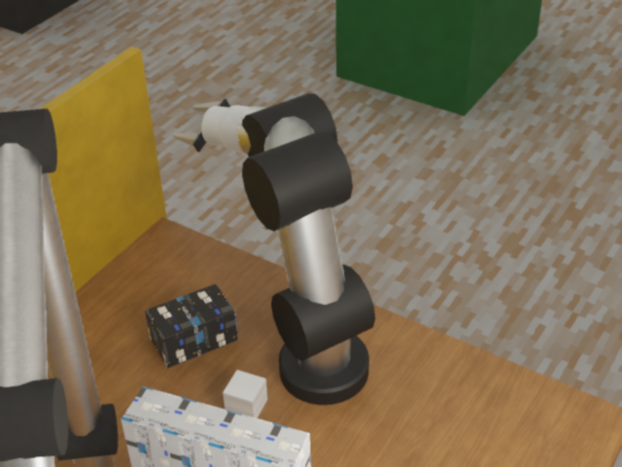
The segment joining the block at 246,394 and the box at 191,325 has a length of 0.15 metres.
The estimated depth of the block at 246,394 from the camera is 1.43 metres.
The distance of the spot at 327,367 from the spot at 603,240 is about 1.60 metres.
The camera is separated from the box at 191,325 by 1.51 metres.
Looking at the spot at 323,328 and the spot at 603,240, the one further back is the spot at 603,240.
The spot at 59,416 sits 0.82 metres from the camera.
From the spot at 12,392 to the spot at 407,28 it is 2.63 metres.
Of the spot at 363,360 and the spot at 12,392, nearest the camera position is the spot at 12,392.
